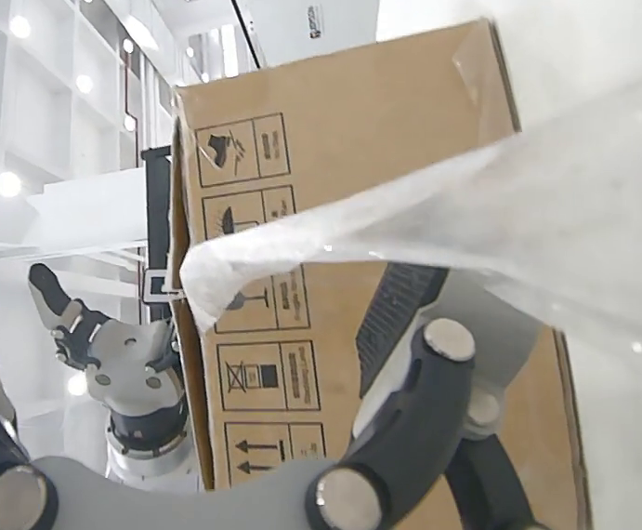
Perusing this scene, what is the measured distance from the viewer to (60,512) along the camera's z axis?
0.062 metres

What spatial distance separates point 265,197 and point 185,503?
0.172 metres

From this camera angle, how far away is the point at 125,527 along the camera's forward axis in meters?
0.063

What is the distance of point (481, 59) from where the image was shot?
0.233 metres

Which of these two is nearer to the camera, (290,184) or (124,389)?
(290,184)

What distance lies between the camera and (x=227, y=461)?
23.4cm

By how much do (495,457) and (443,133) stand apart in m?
0.171

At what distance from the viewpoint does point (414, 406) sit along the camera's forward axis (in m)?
0.083

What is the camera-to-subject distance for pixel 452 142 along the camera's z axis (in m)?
0.236

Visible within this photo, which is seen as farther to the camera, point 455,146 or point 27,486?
point 455,146

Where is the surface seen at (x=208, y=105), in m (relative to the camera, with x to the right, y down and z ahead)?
(-0.058, -0.079, 0.222)

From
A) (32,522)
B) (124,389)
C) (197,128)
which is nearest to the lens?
(32,522)

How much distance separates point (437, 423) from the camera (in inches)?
3.24

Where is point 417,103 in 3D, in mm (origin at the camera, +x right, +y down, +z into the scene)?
(48, -78, 234)

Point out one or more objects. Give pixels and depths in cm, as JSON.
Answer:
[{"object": "box", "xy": [346, 125], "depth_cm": 22.9}]

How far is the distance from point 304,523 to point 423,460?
0.020m

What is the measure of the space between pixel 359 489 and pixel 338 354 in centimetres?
16.1

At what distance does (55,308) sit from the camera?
28.5 cm
